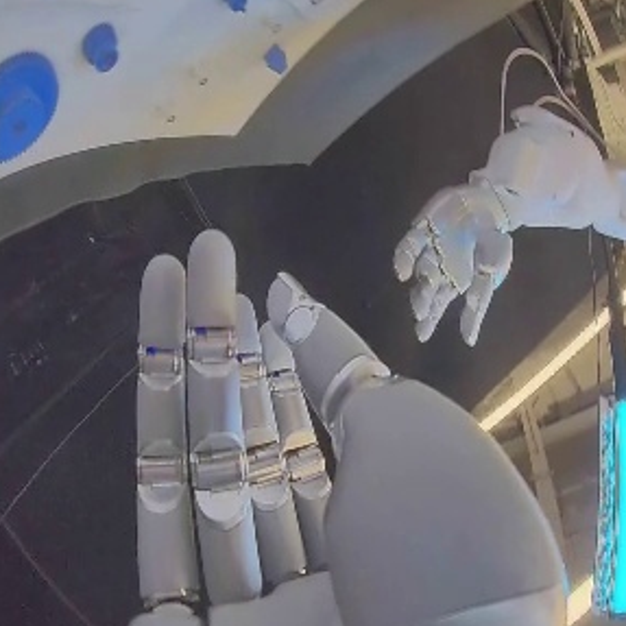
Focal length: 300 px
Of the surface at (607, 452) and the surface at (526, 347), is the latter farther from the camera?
Yes

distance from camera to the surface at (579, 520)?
~163.5 cm

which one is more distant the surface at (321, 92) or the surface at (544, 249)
The surface at (544, 249)

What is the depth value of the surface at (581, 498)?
~166.3 cm

